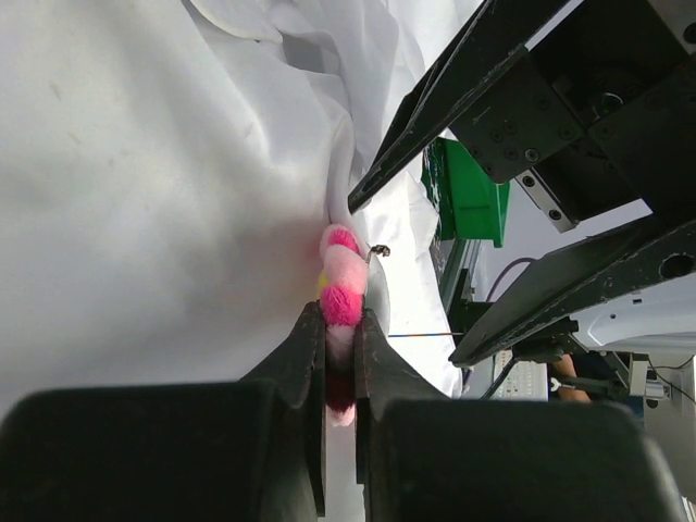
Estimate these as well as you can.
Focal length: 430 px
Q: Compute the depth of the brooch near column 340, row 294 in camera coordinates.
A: About 12.2 centimetres.
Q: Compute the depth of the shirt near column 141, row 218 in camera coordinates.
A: About 12.5 centimetres.
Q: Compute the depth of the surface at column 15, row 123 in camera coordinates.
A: About 9.5 centimetres.
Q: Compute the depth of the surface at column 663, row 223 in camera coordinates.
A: About 14.1 centimetres.
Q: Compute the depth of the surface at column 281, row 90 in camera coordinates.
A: About 17.8 centimetres.
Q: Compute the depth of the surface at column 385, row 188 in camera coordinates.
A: About 29.9 centimetres.
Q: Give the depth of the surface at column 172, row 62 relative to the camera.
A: Around 12.7 centimetres.
